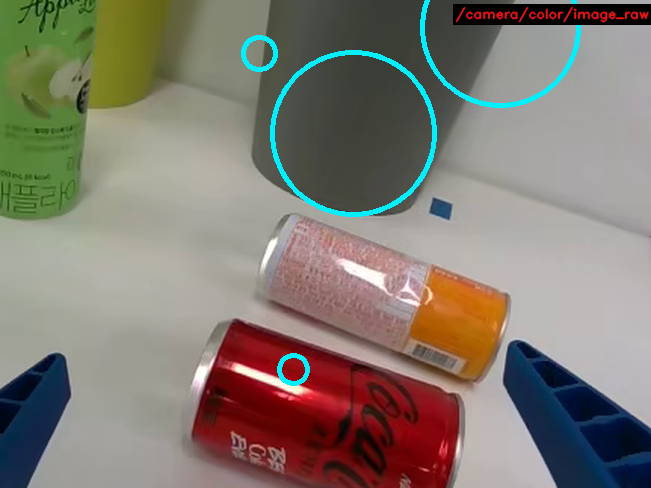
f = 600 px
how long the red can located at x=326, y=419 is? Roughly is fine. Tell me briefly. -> Estimated 4 inches.
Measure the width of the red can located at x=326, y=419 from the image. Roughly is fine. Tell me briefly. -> About 2 inches.
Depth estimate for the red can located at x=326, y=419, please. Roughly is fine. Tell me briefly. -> It's 9 inches away.
